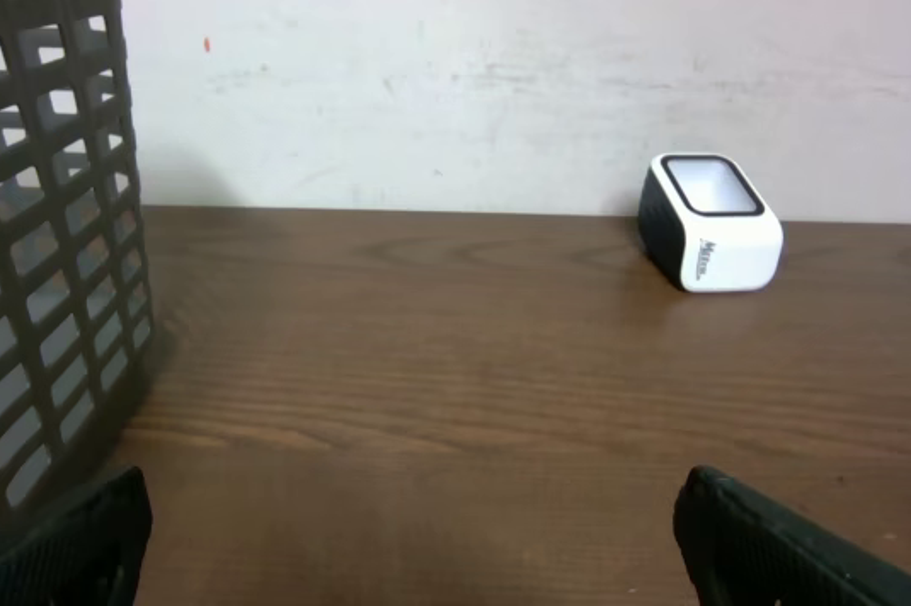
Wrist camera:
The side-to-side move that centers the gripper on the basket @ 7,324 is 155 mm left.
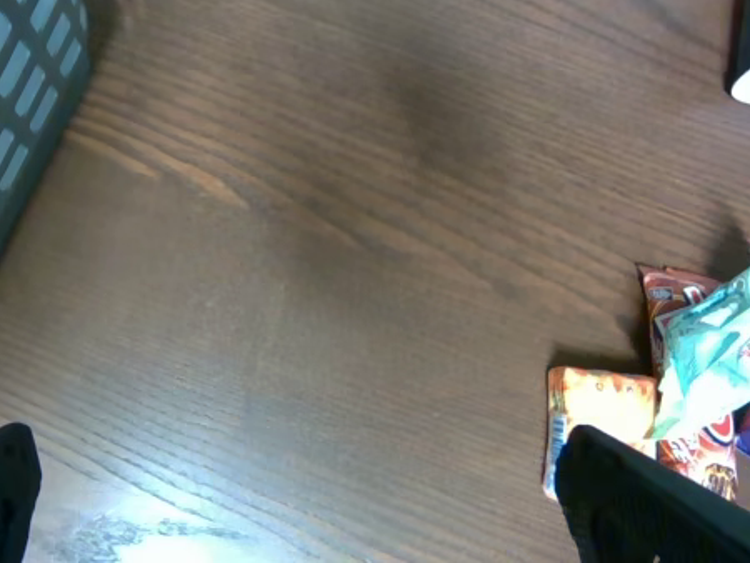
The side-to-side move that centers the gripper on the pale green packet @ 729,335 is 233 mm right.
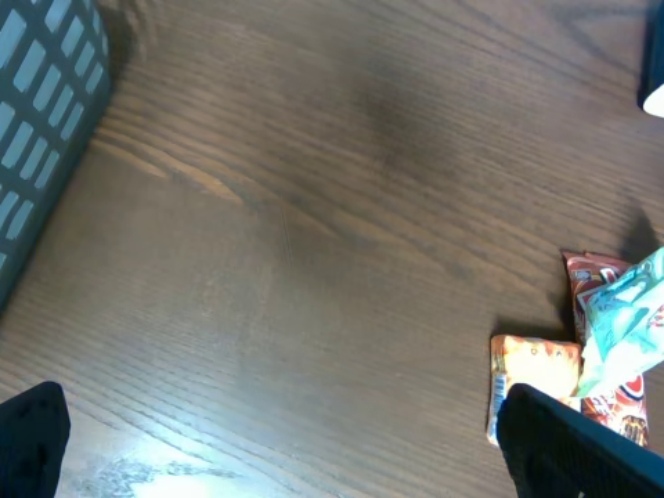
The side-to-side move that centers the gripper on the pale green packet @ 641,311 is 233 mm right.
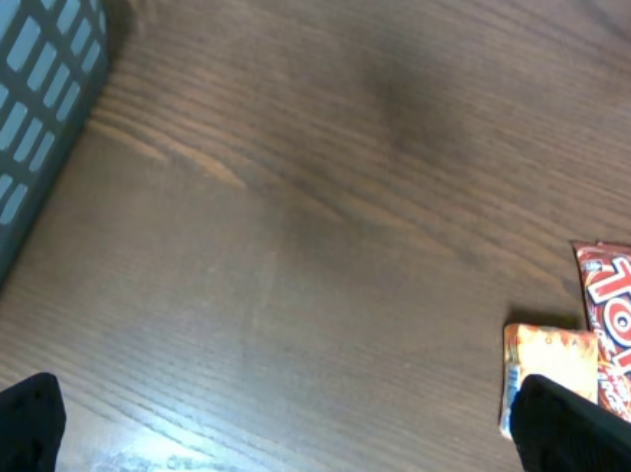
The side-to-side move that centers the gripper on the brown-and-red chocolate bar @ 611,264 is 237 mm right.
